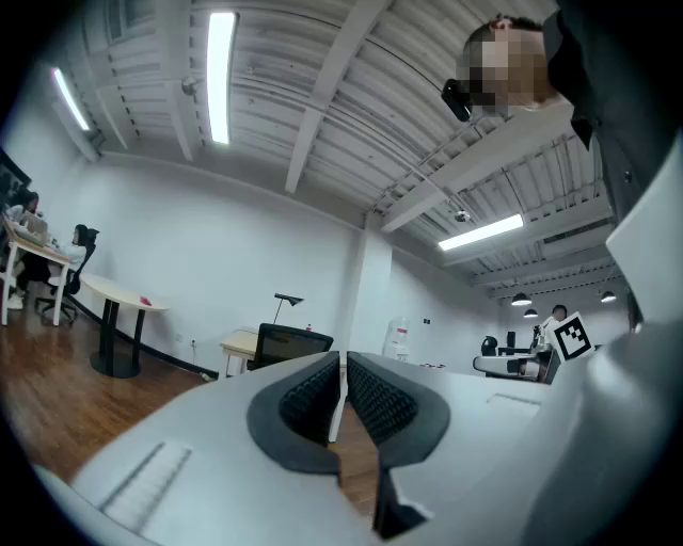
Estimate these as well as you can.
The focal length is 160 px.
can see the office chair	yep
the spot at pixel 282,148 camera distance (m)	1.84
